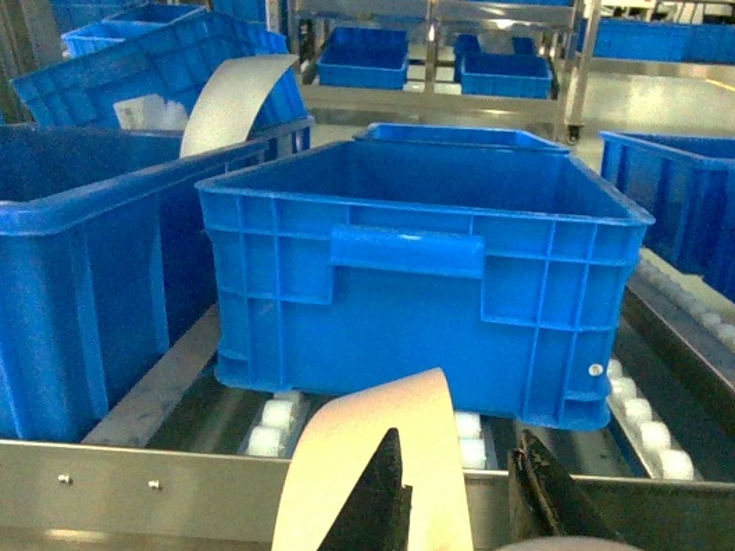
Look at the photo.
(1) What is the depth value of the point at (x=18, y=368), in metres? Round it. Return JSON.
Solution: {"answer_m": 0.35}
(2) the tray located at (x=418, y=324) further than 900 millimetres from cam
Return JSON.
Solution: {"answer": false}
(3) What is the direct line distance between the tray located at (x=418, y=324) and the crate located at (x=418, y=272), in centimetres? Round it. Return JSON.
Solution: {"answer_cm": 4}
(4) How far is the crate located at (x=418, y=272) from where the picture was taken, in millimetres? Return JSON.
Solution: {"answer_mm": 385}
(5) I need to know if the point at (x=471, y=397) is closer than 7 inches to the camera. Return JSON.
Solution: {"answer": false}
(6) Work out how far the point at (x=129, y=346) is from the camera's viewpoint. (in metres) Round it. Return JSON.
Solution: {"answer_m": 0.42}
